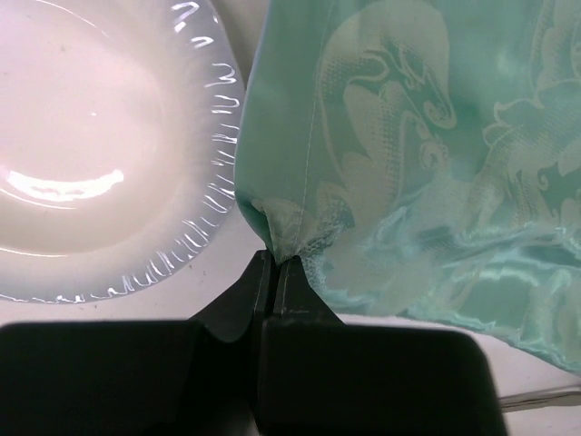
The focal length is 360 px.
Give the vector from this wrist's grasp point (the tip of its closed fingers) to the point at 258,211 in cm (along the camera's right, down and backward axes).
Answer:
(-0.8, -2.1, -0.7)

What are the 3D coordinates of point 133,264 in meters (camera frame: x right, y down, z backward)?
(-0.109, 0.030, -0.246)

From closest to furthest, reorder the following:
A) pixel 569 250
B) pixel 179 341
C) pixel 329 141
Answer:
pixel 179 341 < pixel 329 141 < pixel 569 250

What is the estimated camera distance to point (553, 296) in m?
0.326

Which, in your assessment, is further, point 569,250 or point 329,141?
point 569,250

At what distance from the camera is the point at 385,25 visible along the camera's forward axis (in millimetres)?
187

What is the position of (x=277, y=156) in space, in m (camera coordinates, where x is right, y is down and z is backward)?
(-0.007, -0.034, -0.186)

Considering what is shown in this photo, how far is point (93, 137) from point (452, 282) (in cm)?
27.7

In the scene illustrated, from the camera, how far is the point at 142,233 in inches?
9.35

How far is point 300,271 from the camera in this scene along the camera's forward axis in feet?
0.399

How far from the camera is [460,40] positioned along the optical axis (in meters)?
0.198

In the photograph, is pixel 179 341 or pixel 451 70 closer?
pixel 179 341

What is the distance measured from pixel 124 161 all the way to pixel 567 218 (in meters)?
0.318

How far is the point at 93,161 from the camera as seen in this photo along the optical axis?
0.209 meters

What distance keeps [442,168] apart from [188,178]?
16.2 centimetres

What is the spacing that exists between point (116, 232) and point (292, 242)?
146 millimetres

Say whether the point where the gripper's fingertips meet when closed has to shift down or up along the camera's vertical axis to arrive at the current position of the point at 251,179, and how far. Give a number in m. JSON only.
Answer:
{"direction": "up", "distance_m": 0.037}

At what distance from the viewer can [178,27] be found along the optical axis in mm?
182

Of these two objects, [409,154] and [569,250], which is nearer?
[409,154]

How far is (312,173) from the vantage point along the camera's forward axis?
0.197 metres

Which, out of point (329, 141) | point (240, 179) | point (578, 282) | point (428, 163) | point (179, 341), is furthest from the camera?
point (578, 282)

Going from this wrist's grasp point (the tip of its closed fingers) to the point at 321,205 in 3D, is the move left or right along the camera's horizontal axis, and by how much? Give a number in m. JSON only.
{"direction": "right", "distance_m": 0.023}

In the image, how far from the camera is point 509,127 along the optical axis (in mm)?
227

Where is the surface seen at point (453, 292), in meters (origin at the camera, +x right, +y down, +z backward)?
(0.136, 0.059, -0.295)

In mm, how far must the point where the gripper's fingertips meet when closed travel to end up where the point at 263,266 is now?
25

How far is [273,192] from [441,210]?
0.123 m

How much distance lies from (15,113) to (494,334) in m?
0.411
